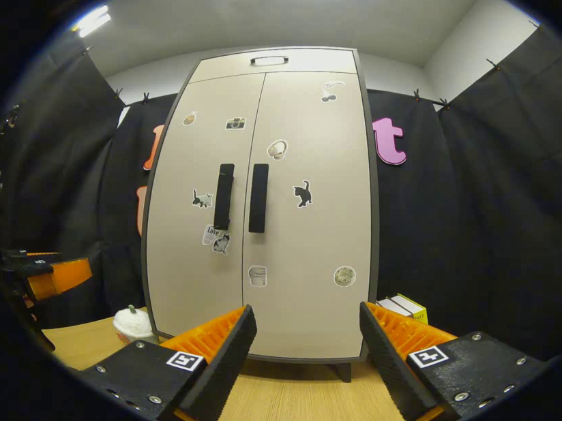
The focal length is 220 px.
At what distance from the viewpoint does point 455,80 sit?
100.4cm

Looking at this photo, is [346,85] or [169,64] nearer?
[346,85]

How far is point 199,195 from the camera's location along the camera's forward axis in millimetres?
447

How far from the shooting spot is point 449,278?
68.9 centimetres

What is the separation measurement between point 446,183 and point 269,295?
0.921 meters

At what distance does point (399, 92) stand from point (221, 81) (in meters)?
1.625

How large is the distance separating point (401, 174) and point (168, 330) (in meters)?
1.062

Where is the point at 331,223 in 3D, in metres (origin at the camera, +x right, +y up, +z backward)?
(0.095, -0.027, -0.401)

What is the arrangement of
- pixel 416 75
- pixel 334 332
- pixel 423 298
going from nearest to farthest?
pixel 334 332 → pixel 423 298 → pixel 416 75

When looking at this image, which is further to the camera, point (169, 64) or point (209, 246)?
point (169, 64)

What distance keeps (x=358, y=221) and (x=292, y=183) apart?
5.94 inches

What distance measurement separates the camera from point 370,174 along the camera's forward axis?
1.311ft

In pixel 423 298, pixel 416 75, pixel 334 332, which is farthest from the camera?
pixel 416 75

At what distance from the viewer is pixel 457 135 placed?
2.464ft

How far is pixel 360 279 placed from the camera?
381mm

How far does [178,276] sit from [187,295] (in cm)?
5.3

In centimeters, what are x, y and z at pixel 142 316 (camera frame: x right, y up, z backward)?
(-41.7, -35.1, -46.8)

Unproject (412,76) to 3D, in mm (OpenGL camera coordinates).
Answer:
(1201, 1443, -1399)

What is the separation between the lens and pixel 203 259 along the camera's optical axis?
43.0 cm

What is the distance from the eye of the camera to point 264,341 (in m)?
0.395

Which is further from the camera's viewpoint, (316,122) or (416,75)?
(416,75)

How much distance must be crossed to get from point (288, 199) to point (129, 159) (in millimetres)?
942

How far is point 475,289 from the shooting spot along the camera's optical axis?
1.913ft
